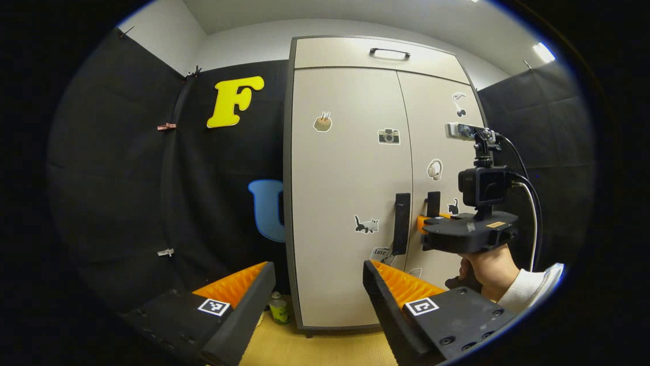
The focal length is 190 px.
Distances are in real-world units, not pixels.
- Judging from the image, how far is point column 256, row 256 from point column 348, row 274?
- Approximately 58 centimetres.
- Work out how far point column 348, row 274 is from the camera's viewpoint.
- Looks like 37 centimetres.
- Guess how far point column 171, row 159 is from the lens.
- Roughly 66 centimetres.
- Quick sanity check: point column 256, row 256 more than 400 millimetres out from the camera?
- yes
